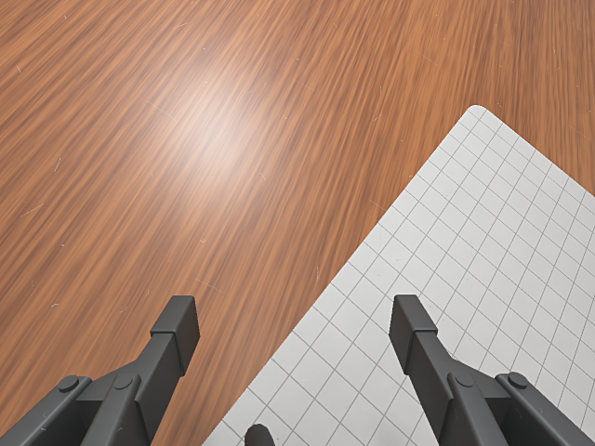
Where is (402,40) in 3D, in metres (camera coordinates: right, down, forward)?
(0.097, -0.170, 0.280)

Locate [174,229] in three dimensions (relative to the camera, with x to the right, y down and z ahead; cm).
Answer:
(-7.3, 0.4, 17.9)

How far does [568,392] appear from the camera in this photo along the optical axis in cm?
19.9

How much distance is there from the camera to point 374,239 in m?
0.205

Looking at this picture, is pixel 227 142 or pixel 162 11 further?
pixel 162 11

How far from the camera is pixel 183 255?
176 millimetres

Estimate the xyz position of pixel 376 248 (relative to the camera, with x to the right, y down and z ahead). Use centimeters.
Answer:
(5.4, 1.7, 20.3)

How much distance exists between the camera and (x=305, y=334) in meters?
0.175

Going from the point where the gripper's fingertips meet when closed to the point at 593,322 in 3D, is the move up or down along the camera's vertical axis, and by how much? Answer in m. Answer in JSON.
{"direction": "down", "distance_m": 0.034}

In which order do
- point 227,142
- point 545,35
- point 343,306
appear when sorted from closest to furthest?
point 343,306 → point 227,142 → point 545,35

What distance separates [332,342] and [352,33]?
257 millimetres

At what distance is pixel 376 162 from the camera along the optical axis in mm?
228

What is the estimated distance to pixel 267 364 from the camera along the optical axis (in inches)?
6.52

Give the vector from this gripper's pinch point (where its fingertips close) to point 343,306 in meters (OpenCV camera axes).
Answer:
(0.029, 0.011, 0.058)

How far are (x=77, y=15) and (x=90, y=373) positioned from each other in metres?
0.237

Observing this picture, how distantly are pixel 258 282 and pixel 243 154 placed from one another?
87 mm

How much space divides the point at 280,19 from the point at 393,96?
11.6cm

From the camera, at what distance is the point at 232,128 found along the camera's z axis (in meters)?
0.211

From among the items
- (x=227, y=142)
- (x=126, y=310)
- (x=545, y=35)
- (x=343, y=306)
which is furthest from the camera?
(x=545, y=35)

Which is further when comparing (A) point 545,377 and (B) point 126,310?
(A) point 545,377

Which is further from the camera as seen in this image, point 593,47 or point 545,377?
point 593,47

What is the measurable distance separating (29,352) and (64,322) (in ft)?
0.060

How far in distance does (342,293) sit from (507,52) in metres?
0.312

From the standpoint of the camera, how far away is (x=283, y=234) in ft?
0.633

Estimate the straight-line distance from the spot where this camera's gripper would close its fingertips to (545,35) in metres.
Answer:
0.425

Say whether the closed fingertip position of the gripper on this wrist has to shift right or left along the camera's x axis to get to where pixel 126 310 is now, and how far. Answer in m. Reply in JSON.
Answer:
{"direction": "left", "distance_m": 0.089}

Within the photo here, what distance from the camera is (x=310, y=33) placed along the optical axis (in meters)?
0.258
